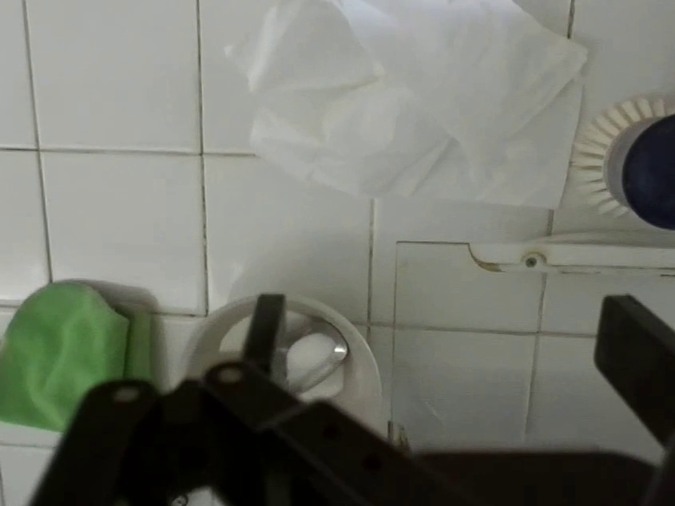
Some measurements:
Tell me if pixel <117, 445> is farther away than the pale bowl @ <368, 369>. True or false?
False.
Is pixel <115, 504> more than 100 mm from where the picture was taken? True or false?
False.
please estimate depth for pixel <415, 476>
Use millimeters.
Estimated at 79 mm.
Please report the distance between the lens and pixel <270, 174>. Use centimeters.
The camera is 38.1 cm from pixel <270, 174>.
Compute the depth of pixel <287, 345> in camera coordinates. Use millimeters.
409 mm.
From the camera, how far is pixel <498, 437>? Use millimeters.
Depth: 418 mm.
